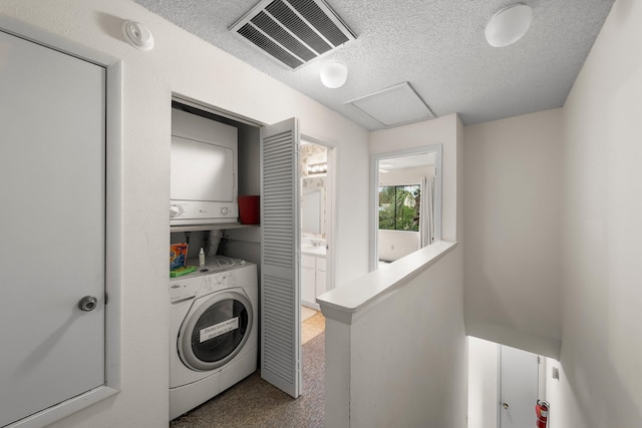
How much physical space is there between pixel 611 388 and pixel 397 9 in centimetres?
211

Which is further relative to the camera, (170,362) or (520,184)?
(520,184)

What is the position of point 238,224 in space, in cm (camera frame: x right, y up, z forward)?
(-66, -8, 198)

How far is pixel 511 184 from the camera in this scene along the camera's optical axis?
2.61m

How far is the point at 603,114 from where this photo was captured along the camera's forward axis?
1.31m

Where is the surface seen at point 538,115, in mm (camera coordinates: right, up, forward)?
(2134, 966, 2443)

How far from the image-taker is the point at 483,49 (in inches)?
57.4

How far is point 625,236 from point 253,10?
1951 millimetres

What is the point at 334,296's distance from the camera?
0.91 metres

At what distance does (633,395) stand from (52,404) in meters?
2.30

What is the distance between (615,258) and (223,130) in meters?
2.43

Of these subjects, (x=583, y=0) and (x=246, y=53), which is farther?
(x=246, y=53)

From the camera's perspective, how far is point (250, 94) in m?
1.65

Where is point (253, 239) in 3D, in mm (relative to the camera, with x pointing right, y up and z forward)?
(-562, -208, 2064)

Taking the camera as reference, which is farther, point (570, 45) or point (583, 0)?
point (570, 45)

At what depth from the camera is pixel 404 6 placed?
45.2 inches

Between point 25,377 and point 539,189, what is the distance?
3.70 metres

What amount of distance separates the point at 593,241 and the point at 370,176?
1.92 meters

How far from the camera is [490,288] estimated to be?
2.74m

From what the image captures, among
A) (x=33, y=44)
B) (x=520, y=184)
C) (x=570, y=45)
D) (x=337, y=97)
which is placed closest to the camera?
(x=33, y=44)

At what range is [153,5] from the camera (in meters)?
1.17

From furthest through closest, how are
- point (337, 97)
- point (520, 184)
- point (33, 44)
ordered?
point (520, 184) → point (337, 97) → point (33, 44)

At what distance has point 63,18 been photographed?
3.16 ft
